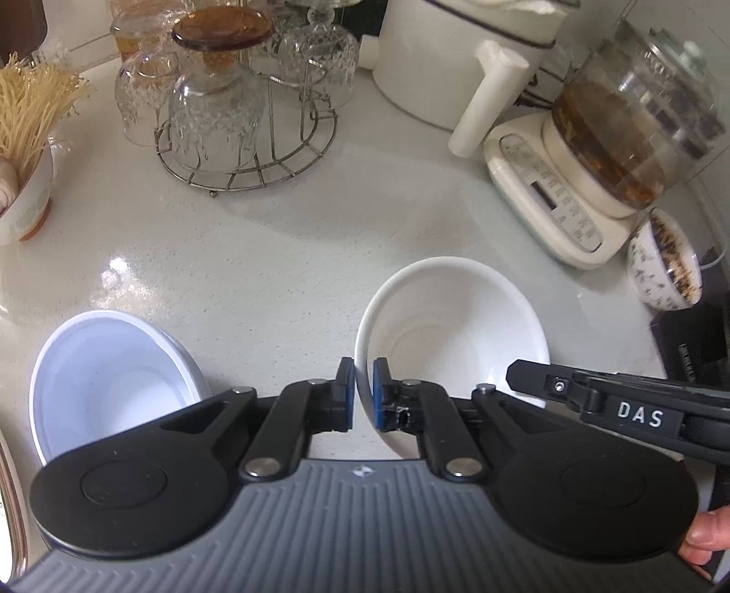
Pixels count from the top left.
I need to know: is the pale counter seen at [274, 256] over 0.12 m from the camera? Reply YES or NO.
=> YES
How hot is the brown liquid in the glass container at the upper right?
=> I can't tell how hot the liquid is from a photo.
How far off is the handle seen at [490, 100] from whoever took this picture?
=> Around 0.231 m.
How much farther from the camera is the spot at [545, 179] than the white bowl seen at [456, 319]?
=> Estimated 0.074 m.
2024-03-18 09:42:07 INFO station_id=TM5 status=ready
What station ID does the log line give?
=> The log line gives the station ID as TM5.
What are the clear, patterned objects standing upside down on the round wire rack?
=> They are drinking glasses.
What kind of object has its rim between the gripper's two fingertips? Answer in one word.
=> Bowl
